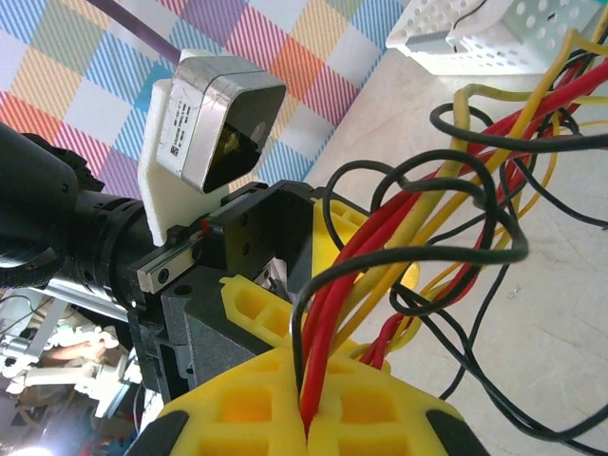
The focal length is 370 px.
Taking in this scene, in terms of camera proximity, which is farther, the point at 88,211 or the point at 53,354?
the point at 53,354

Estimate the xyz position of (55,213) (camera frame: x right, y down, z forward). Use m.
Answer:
(-0.109, -0.007, 0.166)

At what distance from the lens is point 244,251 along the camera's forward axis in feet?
0.580

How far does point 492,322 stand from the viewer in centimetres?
27.8

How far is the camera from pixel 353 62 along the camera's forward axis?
74.1cm

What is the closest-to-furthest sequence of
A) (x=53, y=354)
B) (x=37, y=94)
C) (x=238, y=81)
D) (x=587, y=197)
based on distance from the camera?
(x=238, y=81), (x=587, y=197), (x=37, y=94), (x=53, y=354)

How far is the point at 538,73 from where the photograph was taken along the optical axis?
1.130 ft

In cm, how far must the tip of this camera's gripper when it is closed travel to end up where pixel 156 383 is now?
8.8

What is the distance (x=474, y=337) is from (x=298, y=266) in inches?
6.53

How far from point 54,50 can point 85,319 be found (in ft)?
2.604

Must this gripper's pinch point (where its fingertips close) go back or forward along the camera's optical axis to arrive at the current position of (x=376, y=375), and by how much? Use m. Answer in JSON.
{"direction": "back", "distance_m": 0.017}

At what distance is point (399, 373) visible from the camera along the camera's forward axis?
0.329 meters

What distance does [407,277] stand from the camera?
185 mm

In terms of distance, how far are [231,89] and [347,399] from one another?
0.097m

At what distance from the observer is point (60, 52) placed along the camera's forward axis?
617 mm

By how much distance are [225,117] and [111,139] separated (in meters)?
0.657

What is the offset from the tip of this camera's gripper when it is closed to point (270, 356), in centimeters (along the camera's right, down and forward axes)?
(-0.8, -0.6, -0.7)

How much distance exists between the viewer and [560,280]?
25.1 centimetres

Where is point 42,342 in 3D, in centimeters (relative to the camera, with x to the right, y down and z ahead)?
(-57.0, 25.1, 81.9)

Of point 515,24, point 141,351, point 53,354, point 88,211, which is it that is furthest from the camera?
point 53,354

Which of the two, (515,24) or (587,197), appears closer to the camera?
(587,197)

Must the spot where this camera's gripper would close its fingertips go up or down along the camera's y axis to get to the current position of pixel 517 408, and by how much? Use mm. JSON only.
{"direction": "down", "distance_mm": 76}

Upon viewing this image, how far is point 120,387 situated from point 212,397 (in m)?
1.401

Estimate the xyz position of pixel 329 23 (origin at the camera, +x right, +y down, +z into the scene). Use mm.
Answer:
(56, -391, 703)

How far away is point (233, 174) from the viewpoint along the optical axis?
152 millimetres

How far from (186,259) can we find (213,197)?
4.0 centimetres

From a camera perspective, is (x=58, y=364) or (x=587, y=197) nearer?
(x=587, y=197)
